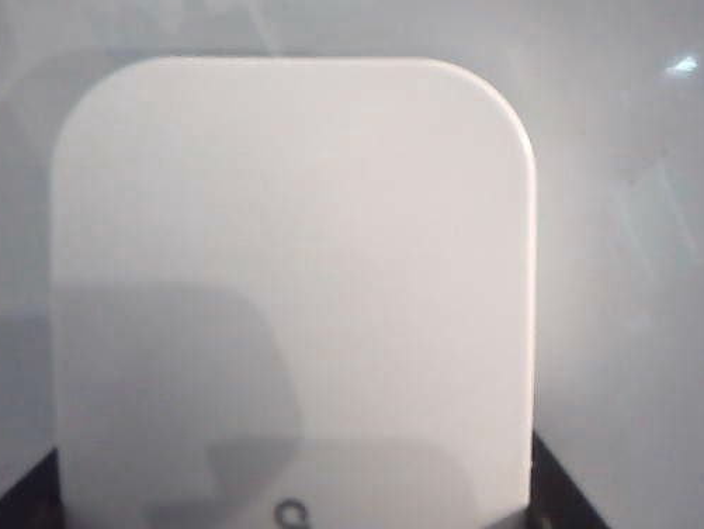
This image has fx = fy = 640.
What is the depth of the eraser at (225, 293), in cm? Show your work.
Real size ≈ 6.5 cm
Edges: (52, 293), (534, 293)
Size in pixels = 534 − 52 = 482 px
Depth = focal length × real size / size in pixels = 640 × 6.5 / 482 = 8.6 cm
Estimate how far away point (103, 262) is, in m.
0.09
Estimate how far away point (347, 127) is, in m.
0.09
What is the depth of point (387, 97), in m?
0.09
